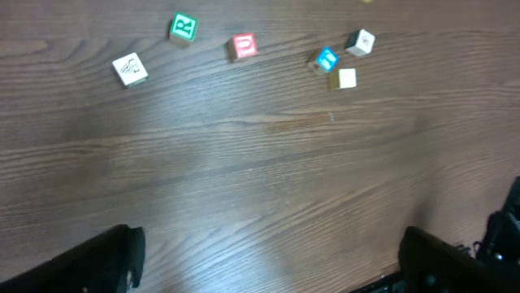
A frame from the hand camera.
**Question:** how far till the fingertips are even with the red cube at (x=242, y=48)
Answer in centimeters. Roughly is fine. Number only.
**Answer:** 32

**Question:** how far till the fingertips are even with the teal-topped cube at (x=184, y=23)
Answer in centimeters. Roughly is fine. Number only.
**Answer:** 30

**Question:** Move the end effector until it points at the red cube at (x=242, y=48) — how far in each direction, sideways and vertical (centimeters)? Roughly is fine. Number only. Positive means right and down.
**Answer:** -2, -3

**Question:** The gripper should point straight at the teal-topped cube at (x=184, y=23). How far must it move in each in-plane direction (centimeters)? Roughly is fine. Number only. Positive means right and down.
**Answer:** -10, -7

